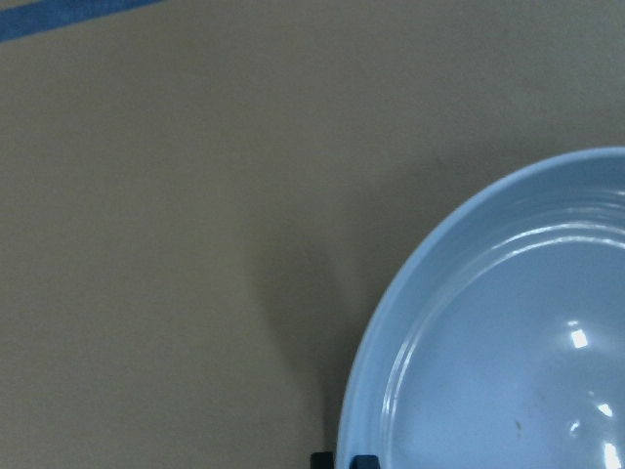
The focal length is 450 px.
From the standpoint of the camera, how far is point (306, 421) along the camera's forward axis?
161 millimetres

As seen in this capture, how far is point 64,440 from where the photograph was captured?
15.0 cm

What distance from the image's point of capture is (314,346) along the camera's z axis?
16.0cm

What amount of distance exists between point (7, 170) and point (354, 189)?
114 millimetres

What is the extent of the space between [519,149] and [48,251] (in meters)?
0.168

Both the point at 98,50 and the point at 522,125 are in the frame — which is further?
the point at 522,125

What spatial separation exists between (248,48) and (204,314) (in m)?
0.092

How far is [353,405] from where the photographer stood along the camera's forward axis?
0.156 metres

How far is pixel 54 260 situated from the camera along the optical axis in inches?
5.82

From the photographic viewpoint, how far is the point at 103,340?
0.151 m

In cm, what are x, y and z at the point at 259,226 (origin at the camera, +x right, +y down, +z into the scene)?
(-1.8, -0.4, 15.6)

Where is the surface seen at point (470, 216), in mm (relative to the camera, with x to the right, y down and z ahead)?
(52, -7, 151)

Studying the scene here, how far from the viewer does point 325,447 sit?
0.162 meters

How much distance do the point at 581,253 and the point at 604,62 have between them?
7.5 cm

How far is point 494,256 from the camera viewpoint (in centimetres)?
15.9

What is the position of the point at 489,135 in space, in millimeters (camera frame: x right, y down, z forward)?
(65, -37, 167)

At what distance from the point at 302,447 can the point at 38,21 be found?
0.167m

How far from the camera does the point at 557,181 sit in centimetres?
15.0

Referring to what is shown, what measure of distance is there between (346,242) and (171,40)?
0.090 meters
